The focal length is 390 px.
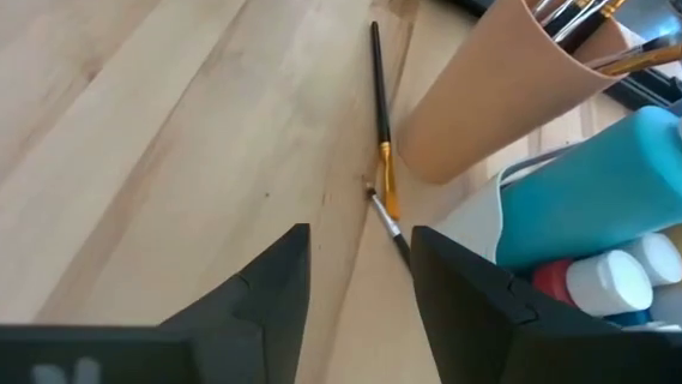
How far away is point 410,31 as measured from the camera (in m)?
0.36

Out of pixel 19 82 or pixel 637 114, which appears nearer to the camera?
pixel 637 114

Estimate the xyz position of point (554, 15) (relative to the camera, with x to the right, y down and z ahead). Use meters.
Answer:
(0.120, -0.099, 0.222)

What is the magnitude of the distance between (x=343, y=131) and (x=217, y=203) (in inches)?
4.17

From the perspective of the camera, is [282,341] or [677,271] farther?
[677,271]

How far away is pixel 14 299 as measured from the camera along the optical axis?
0.538ft

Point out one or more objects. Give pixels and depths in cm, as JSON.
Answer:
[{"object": "tan cup", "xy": [501, 91], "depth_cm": 21.4}]

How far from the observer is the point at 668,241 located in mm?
194

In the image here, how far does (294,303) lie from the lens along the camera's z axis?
8.0 cm

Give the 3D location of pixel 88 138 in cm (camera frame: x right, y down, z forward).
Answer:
(-13.8, -2.9, 20.7)

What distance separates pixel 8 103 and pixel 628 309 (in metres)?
0.32

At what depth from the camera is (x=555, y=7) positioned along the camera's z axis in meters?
0.22

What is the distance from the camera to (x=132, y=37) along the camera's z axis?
9.65 inches

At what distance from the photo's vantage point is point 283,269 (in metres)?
0.08

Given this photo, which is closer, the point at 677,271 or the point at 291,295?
the point at 291,295

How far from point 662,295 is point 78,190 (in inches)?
11.81

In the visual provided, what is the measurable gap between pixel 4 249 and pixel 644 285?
28.8cm

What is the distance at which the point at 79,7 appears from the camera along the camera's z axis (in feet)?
0.79
